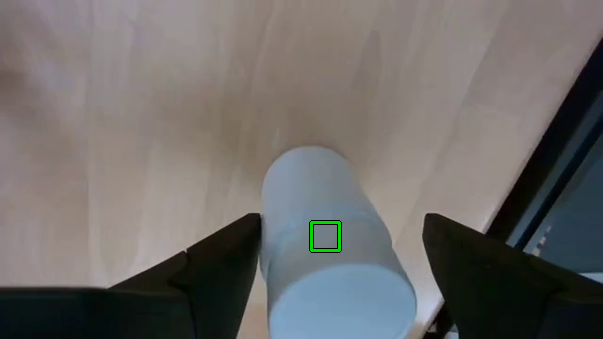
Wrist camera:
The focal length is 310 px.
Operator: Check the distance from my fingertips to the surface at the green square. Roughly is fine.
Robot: 3 cm
